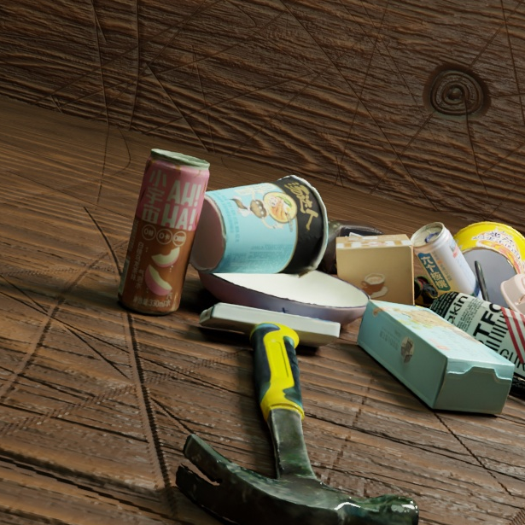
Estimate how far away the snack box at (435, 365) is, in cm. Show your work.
Edges: (362, 315), (503, 405)
Physical size parallel to the image plane ≈ 16.0 cm
Size in the image = sqrt((503 - 362)^2 + (405 - 315)^2) = 167 px
Focal length ≈ 780 px
Distance = focal length * physical size / size in the image = 780 * 16.0 / 167 = 74.7 cm
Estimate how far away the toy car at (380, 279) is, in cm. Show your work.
Edges: (336, 251), (437, 295)
Physical size parallel to the image plane ≈ 15.3 cm
Size in the image = sqrt((437 - 336)^2 + (295 - 251)^2) = 110 px
Distance = focal length * physical size / size in the image = 780 * 15.3 / 110 = 108.5 cm
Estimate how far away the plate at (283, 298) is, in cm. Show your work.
Edges: (199, 272), (366, 306)
Physical size parallel to the image plane ≈ 18.7 cm
Size in the image = sqrt((366 - 199)^2 + (306 - 272)^2) = 170 px
Distance = focal length * physical size / size in the image = 780 * 18.7 / 170 = 85.8 cm
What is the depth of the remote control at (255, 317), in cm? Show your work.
Edges: (201, 312), (338, 336)
Physical size parallel to the image plane ≈ 13.0 cm
Size in the image = sqrt((338 - 201)^2 + (336 - 312)^2) = 139 px
Distance = focal length * physical size / size in the image = 780 * 13.0 / 139 = 72.9 cm
